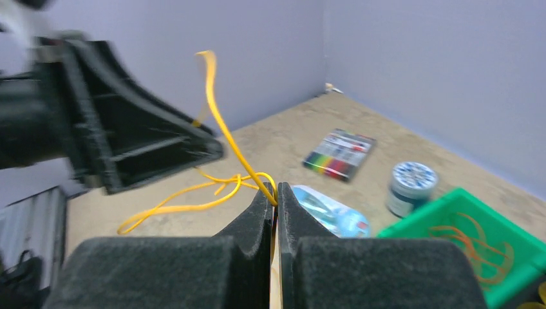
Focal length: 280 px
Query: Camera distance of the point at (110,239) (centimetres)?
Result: Estimated at 3.4 centimetres.
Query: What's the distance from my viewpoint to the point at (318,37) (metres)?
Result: About 0.748 metres from the camera.
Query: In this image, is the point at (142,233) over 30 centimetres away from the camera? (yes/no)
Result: yes
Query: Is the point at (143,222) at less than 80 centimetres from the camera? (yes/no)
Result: yes
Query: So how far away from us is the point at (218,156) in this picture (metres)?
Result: Around 0.216 metres.
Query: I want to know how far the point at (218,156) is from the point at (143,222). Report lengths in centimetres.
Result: They're about 37.5 centimetres apart.
